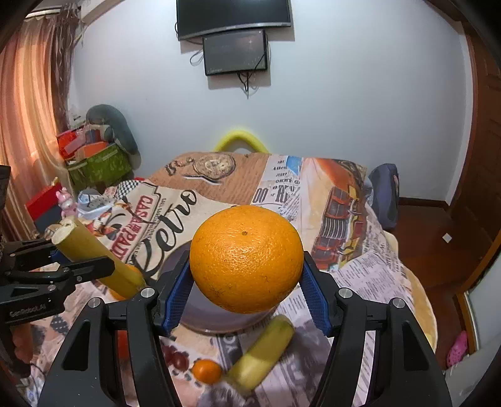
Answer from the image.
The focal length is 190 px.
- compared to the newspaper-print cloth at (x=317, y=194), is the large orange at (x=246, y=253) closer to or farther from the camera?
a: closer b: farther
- a
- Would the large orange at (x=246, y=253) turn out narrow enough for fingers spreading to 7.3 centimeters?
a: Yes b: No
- a
